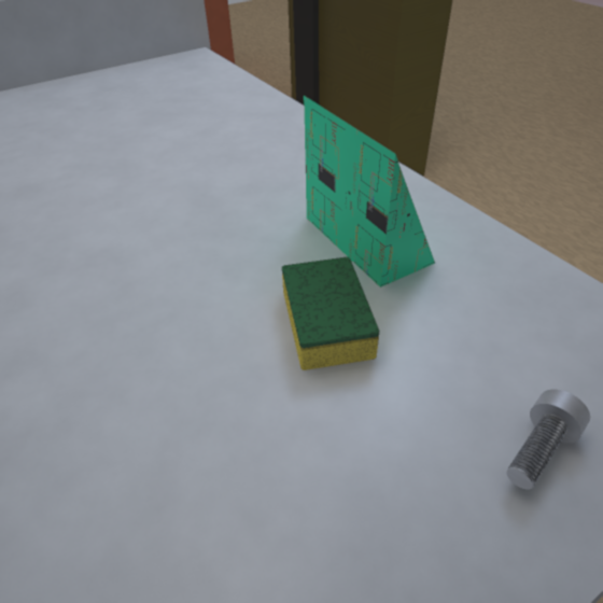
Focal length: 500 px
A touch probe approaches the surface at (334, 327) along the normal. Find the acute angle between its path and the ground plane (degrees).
90
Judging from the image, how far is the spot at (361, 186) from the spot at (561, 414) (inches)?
10.4
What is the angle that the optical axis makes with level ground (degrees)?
44
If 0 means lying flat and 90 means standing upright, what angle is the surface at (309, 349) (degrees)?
88
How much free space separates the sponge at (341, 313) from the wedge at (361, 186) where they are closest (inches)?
1.0
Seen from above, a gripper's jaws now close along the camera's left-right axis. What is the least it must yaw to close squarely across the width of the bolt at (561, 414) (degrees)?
44
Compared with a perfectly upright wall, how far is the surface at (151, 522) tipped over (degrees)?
90
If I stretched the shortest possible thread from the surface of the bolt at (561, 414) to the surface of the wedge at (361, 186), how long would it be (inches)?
7.4
